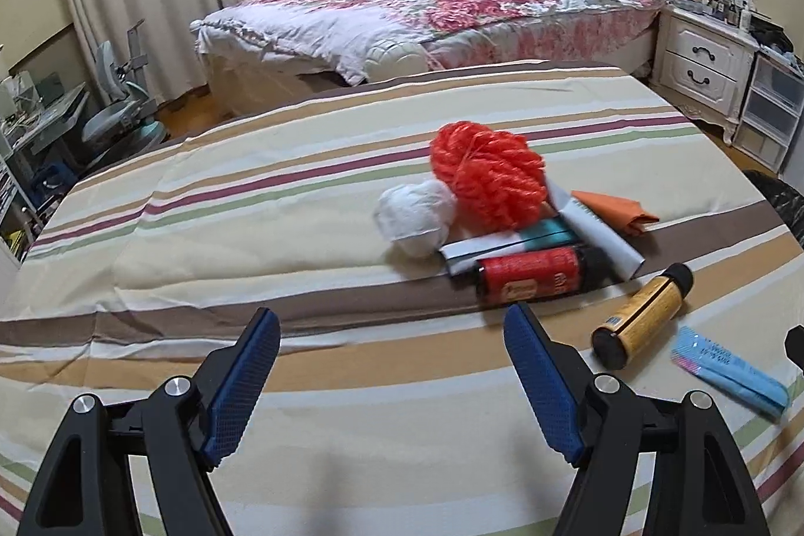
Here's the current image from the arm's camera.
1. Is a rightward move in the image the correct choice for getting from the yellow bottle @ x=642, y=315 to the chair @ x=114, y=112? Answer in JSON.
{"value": "no"}
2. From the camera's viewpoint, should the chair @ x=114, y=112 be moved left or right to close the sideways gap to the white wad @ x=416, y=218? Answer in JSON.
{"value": "right"}
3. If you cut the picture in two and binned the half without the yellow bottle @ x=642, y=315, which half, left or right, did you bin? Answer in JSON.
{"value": "left"}
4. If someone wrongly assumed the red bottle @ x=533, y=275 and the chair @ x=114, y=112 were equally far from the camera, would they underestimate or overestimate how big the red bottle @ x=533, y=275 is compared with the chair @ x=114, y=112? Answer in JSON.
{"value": "overestimate"}
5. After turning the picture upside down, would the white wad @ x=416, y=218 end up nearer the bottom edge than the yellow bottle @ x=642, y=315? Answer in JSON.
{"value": "yes"}
